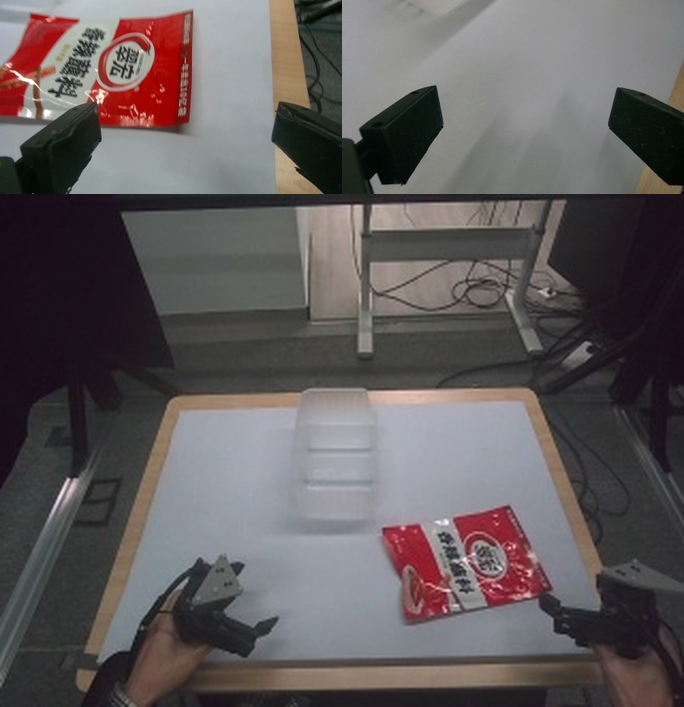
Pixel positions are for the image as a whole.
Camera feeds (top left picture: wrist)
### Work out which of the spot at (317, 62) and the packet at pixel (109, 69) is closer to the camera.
packet at pixel (109, 69)

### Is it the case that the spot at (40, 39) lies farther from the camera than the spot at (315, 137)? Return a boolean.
True

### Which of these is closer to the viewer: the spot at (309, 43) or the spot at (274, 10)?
spot at (274, 10)

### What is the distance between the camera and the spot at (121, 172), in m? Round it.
0.14

